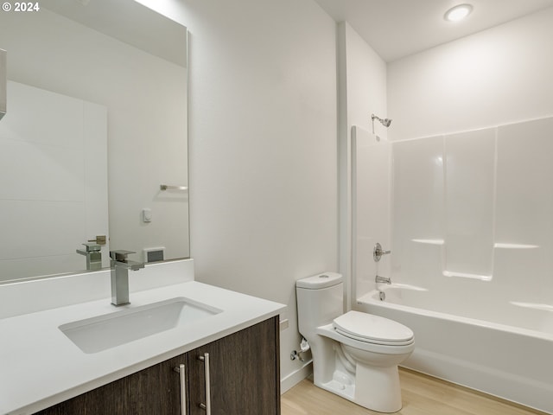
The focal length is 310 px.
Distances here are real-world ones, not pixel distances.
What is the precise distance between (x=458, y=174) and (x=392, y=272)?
1.09 m

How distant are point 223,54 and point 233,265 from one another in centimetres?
110

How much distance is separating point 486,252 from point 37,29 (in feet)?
10.3

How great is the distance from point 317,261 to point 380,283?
0.91 meters

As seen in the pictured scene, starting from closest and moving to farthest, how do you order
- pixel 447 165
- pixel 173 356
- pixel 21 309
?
pixel 173 356 → pixel 21 309 → pixel 447 165

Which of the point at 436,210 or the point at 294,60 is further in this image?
the point at 436,210

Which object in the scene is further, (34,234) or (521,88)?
(521,88)

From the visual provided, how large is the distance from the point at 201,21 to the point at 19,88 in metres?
0.85

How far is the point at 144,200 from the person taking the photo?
132 cm

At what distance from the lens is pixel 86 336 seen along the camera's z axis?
3.11 ft

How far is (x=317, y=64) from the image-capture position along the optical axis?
227 cm

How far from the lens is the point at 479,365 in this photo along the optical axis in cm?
197

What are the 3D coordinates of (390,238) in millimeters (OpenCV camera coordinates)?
(1125, 304, 3047)

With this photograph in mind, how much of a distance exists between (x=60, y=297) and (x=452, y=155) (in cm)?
298

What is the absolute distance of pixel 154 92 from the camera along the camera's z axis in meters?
1.35

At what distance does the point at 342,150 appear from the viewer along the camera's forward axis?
248 cm

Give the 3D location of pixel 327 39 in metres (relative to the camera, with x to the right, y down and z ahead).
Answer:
(0.39, -1.29, 2.37)

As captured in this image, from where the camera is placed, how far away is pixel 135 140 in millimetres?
1302

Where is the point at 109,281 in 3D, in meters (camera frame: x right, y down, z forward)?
(-0.63, 0.28, 1.17)

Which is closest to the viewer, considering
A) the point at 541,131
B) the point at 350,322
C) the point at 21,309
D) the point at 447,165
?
the point at 21,309

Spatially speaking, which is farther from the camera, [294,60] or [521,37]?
[521,37]

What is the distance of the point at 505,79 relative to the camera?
2543 mm

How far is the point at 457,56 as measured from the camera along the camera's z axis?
2.77m
